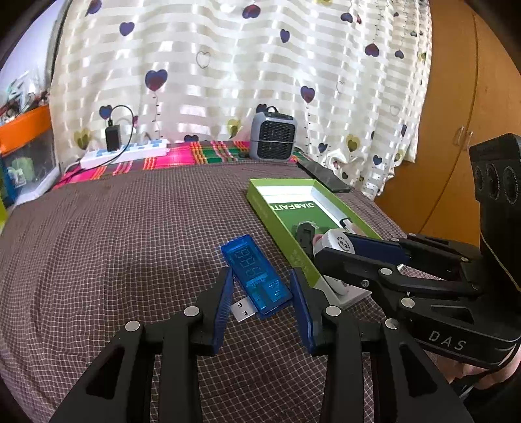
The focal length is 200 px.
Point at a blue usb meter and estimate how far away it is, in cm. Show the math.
Pixel: (256, 275)
Edges: (241, 284), (270, 264)
Apparent span = sqrt((270 - 241)^2 + (284 - 264)^2) = 35 px
Physical span: about 2.1 cm
Depth = focal length * physical span / apparent span = 200 * 2.1 / 35 = 12.0 cm
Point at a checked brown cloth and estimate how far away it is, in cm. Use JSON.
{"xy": [114, 244], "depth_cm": 21.5}
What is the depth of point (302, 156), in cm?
62.7
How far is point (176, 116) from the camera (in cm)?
48.7
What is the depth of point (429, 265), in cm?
10.7
